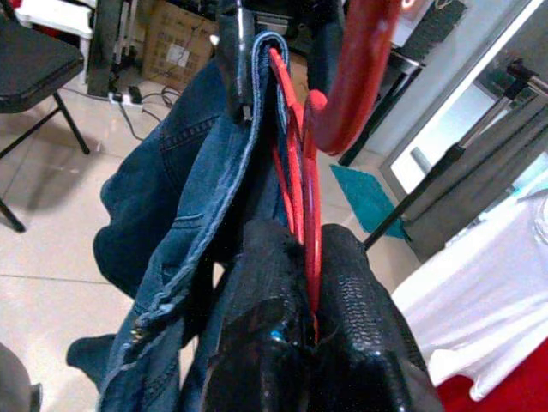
3D dist pixel <3, 215> to the hook at <356, 72>: 117.1 centimeters
camera range to pixel <3, 215>: 94.8 centimeters
pixel <123, 235> depth estimate: 34.7 centimeters
camera-to-hook at <356, 72> distance: 6.1 centimeters
pixel <95, 13> depth estimate: 132.5 centimeters
